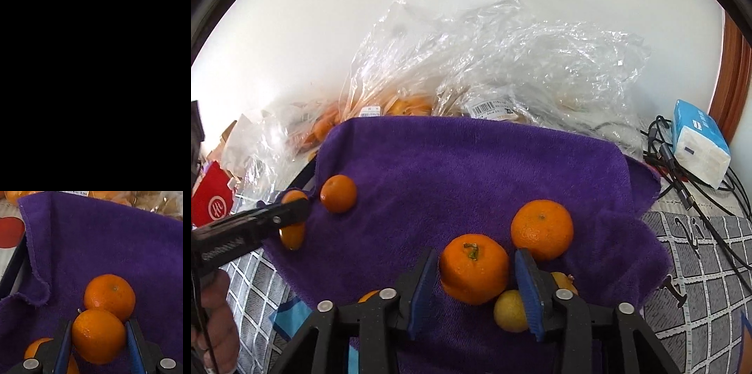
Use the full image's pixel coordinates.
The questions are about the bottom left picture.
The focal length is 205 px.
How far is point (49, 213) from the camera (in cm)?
18.9
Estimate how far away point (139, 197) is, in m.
0.259
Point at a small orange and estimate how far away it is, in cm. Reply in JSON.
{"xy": [98, 337], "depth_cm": 10.2}
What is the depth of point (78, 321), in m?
0.109
